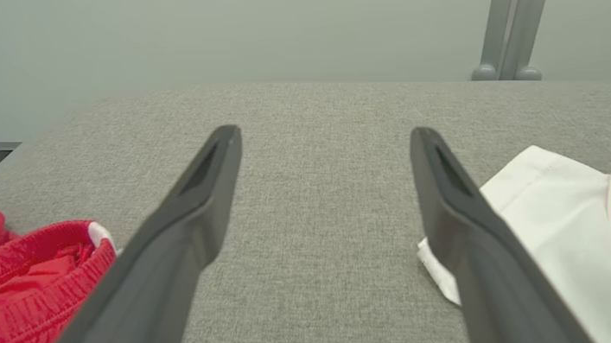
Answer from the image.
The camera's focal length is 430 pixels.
Query: Find the depth of the spot at pixel (411, 101).
Result: 14.0 inches
Query: How far does the camera sit from the spot at pixel (72, 32)?
Result: 27.3 inches
Query: Is it the spot at pixel (435, 87) or the spot at pixel (191, 187) that's farther from the camera?
Result: the spot at pixel (435, 87)
Query: Tell me how far into the scene the spot at pixel (277, 38) sits, measured from the camera.
Result: 26.5 inches
Query: what is distance of the spot at pixel (249, 246) to the camera
Result: 9.6 inches
